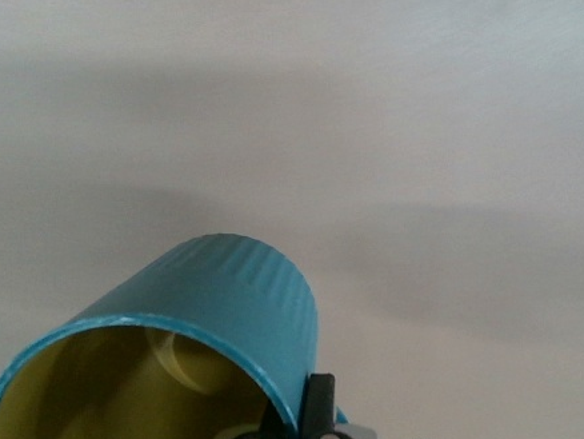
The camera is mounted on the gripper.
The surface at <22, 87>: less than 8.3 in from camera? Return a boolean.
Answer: false
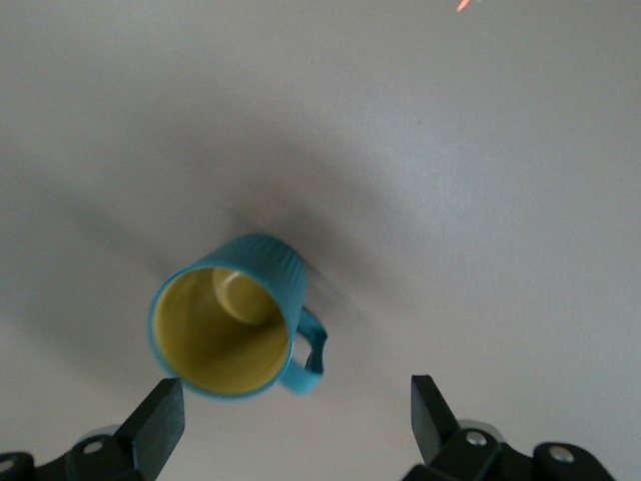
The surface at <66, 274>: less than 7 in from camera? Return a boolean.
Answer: false
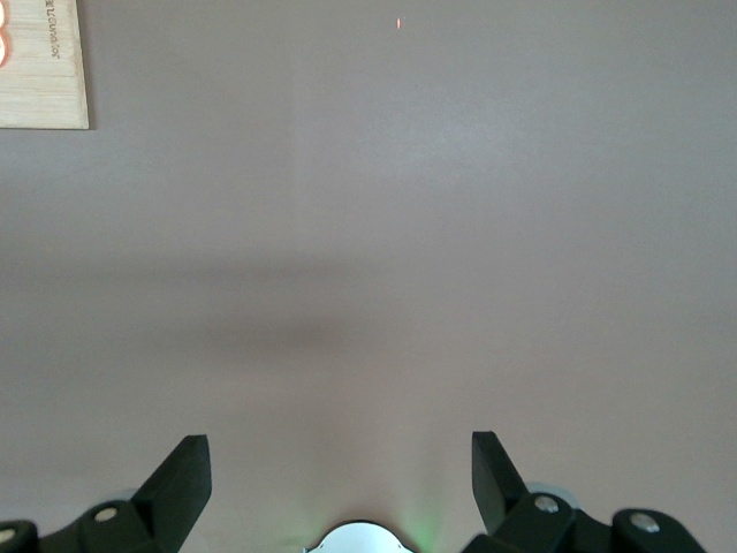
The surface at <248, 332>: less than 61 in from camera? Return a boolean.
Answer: true
